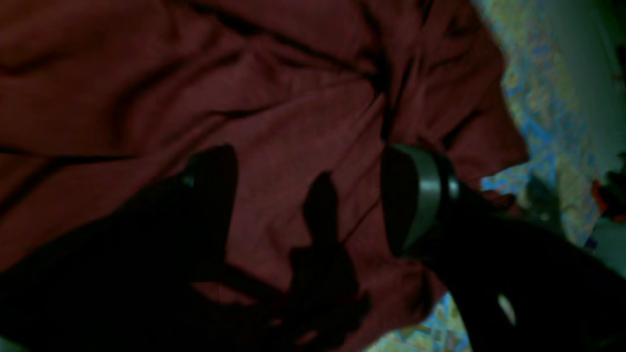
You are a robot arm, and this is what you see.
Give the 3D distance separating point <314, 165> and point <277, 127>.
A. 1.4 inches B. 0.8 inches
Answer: A
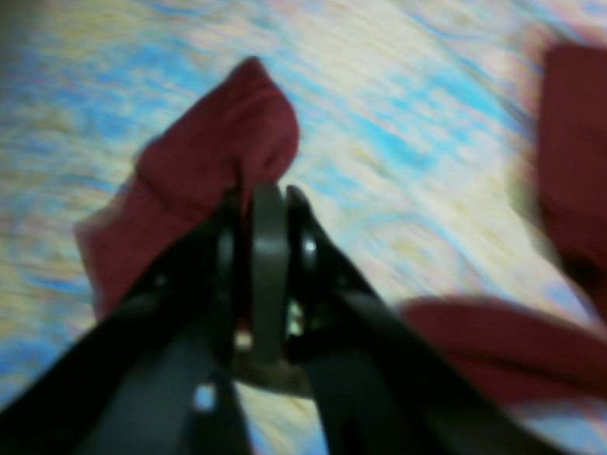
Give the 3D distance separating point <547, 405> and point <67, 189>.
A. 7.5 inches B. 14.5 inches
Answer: B
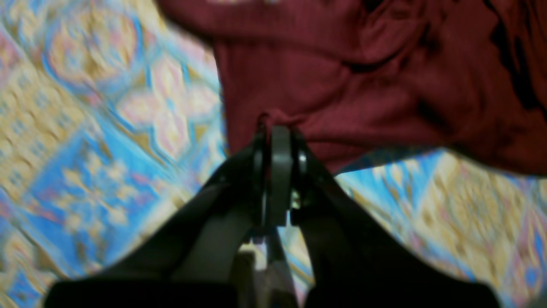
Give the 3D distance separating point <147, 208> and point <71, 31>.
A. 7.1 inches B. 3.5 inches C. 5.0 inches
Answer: A
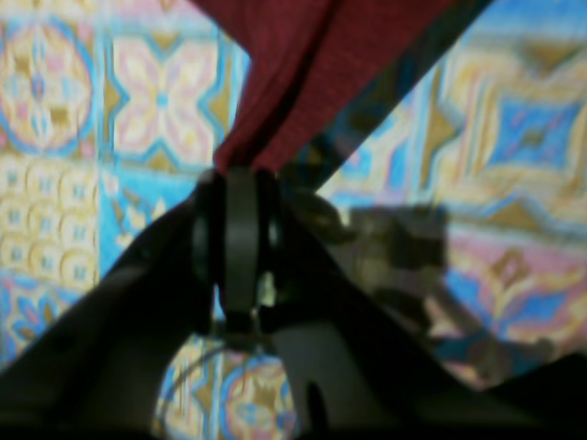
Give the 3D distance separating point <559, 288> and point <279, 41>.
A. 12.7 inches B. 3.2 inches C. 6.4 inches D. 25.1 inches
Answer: C
